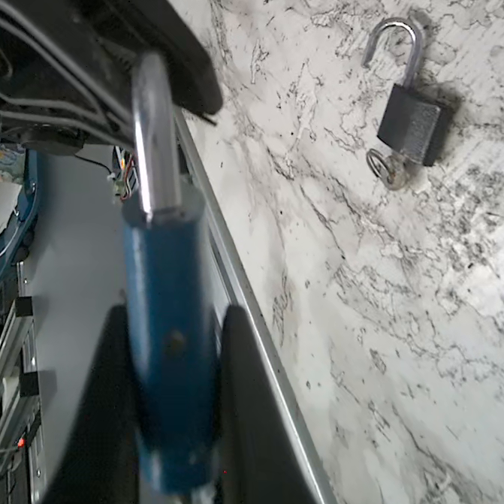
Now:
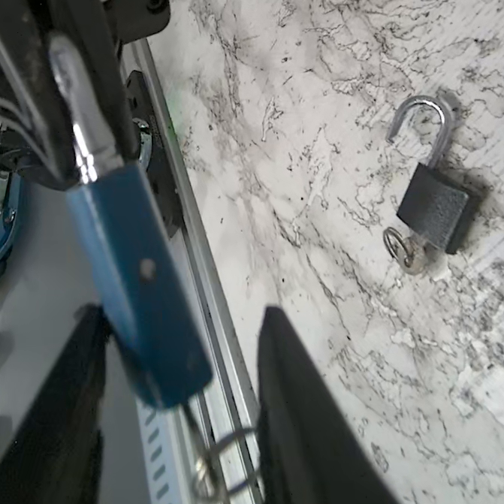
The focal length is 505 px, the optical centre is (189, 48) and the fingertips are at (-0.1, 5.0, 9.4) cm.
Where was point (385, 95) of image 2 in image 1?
[361, 23]
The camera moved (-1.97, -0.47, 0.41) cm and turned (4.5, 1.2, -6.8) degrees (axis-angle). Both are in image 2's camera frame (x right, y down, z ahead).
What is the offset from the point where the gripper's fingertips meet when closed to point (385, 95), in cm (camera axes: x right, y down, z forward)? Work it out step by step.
Same point in image 1: (361, 23)
Lens distortion: small
Corrected for the turn = (361, 23) rotated by (-4.5, -1.2, 6.8) degrees = (349, 82)
Disparity in x = 349 − 385 = -36 px
Pixels from centre = 349 − 189 = 160 px
Depth = (focal length × move right − pixels from centre × move ahead) / disparity = (505 × (-1.97) − 160 × 0.41) / (-36) = (-994.85 − 65.6) / (-36) = -1060.45 / (-36) = 29.5 cm
Right of the camera ≈ 11.5 cm
Down from the camera ≈ 2.6 cm
From the fingertips = (right, down, depth) − fingertips = (11.5, 2.6, 29.5) − (-0.1, 5.0, 9.4) = (11.6, -2.4, 20.1) cm
Is that point where the fingertips would close? no
